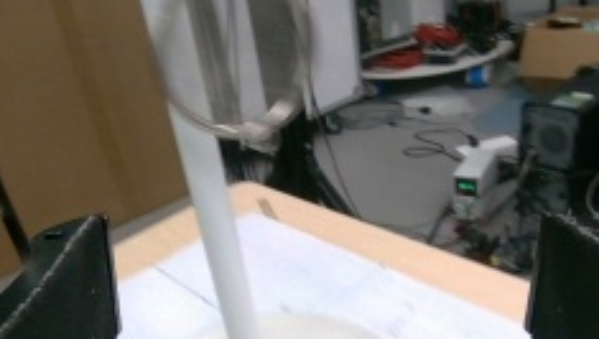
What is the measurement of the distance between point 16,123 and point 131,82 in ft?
1.349

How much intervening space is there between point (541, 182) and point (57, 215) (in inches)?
62.09

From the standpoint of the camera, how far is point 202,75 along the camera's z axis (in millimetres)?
223

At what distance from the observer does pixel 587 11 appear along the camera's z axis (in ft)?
9.327

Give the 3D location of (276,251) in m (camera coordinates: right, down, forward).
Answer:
(-0.023, 0.082, 0.547)

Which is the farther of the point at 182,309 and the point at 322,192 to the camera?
the point at 322,192

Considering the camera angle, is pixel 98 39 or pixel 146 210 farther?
pixel 146 210

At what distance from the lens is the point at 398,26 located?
313.9cm

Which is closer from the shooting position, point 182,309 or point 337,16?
point 182,309

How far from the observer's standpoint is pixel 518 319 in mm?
415

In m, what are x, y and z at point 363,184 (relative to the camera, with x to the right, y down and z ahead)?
(0.237, 0.062, 2.127)

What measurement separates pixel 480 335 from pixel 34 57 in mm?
1746

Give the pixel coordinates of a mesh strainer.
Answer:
(230, 49)

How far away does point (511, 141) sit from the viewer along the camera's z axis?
221.1 centimetres

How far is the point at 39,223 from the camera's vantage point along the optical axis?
1868mm

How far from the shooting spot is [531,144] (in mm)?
1636

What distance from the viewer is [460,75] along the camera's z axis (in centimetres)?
301.7

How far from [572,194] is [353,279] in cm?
130.6
